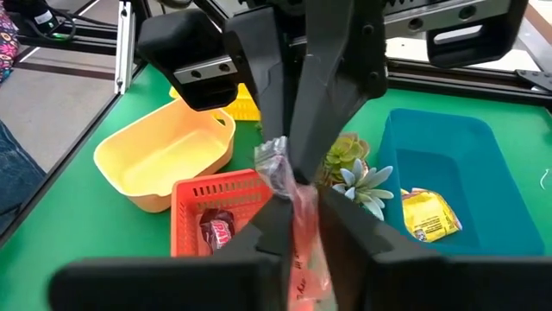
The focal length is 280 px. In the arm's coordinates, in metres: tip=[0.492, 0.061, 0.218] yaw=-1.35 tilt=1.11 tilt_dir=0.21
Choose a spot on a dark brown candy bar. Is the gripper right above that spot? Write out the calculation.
Dark brown candy bar: pixel (217, 218)
Spot straight below the gripper: (302, 202)
Error right in the image ≈ -0.070 m
Error up in the image ≈ 0.096 m (measured in the arm's xy plane; from this camera angle, the point appears below the landing spot)
Image right, in the arm's axes = (cos(yaw), sin(yaw)) = (cos(-1.35), sin(-1.35)) = (0.219, -0.976)
Image up, in the arm's axes = (-sin(yaw), cos(yaw)) = (0.976, 0.219)
Move = error right * image right + error up * image up = -0.070 * (0.219, -0.976) + 0.096 * (0.976, 0.219) = (0.078, 0.089) m
Target = tip + move = (0.492, 0.061) + (0.078, 0.089) = (0.570, 0.150) m
Length of the move = sqrt(0.078^2 + 0.089^2) = 0.118 m
Lined up (within 0.02 m)? 0.118 >= 0.02, so no
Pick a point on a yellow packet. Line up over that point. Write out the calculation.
Yellow packet: pixel (432, 223)
Spot straight below the gripper: (302, 202)
Error right in the image ≈ 0.170 m
Error up in the image ≈ 0.095 m (measured in the arm's xy plane; from this camera angle, the point appears below the landing spot)
Image right, in the arm's axes = (cos(yaw), sin(yaw)) = (cos(-1.35), sin(-1.35)) = (0.219, -0.976)
Image up, in the arm's axes = (-sin(yaw), cos(yaw)) = (0.976, 0.219)
Move = error right * image right + error up * image up = 0.170 * (0.219, -0.976) + 0.095 * (0.976, 0.219) = (0.130, -0.145) m
Target = tip + move = (0.492, 0.061) + (0.130, -0.145) = (0.622, -0.084) m
Length of the move = sqrt(0.130^2 + (-0.145)^2) = 0.195 m
Lined up before the move (within 0.02 m)? 0.195 >= 0.02, so no
